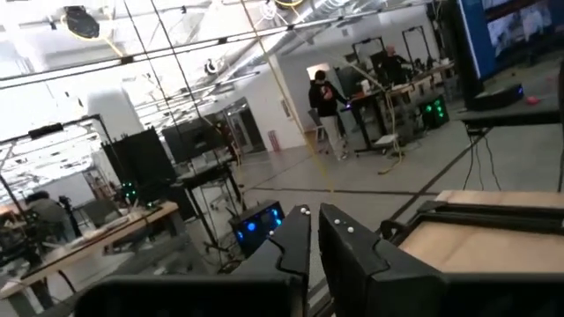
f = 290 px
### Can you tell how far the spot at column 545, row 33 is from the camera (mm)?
Roughly 1080 millimeters

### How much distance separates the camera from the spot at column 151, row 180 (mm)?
Roughly 2485 millimeters

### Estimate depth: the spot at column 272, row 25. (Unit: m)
Roughly 5.132 meters

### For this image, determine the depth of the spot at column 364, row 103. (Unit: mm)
Roughly 4355 millimeters

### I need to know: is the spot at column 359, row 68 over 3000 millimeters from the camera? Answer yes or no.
Yes

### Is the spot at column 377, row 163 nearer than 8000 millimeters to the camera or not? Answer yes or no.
Yes

